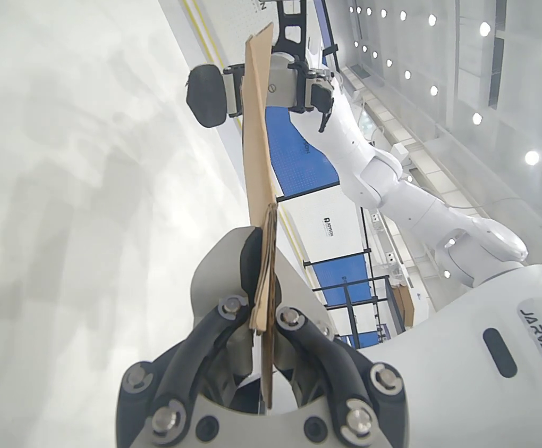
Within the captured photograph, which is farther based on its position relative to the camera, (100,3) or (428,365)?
(428,365)

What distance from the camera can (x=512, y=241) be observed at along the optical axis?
1.525 feet

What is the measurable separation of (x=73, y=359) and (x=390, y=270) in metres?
5.32

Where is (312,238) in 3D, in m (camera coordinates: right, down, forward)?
(0.642, 0.232, 4.000)

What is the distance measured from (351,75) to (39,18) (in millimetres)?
7914

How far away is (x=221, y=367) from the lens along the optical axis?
79mm

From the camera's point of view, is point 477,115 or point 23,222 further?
point 477,115

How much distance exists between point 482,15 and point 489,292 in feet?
17.86

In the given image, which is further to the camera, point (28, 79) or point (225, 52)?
point (225, 52)

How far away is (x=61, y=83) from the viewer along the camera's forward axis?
24.0 centimetres

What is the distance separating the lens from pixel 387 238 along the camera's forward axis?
17.774 ft

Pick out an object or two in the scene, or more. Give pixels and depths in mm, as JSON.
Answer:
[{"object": "white panel", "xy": [310, 214], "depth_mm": 3804}]

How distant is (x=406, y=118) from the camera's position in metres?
6.20

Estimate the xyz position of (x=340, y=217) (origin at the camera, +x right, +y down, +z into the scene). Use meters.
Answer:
(1.010, -0.093, 3.760)

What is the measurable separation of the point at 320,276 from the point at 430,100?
4.51 meters

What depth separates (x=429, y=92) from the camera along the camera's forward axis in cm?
547.8

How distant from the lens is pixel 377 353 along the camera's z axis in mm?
475

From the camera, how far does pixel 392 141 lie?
20.420 feet
